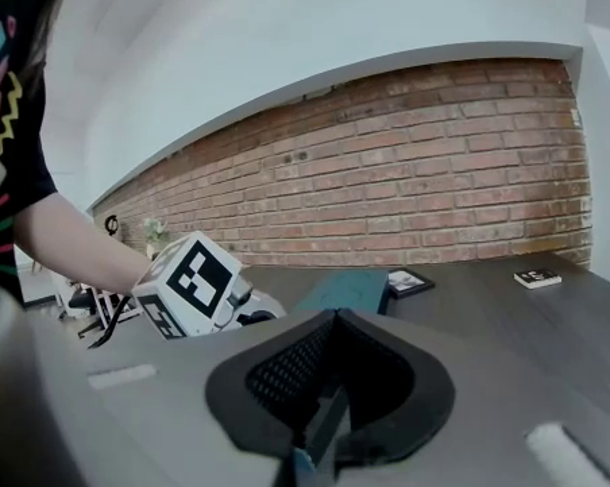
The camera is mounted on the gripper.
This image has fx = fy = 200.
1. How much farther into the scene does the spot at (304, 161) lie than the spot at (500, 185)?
About 0.294 metres
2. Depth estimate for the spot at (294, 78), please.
About 0.535 metres
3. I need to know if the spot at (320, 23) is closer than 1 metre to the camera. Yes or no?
Yes
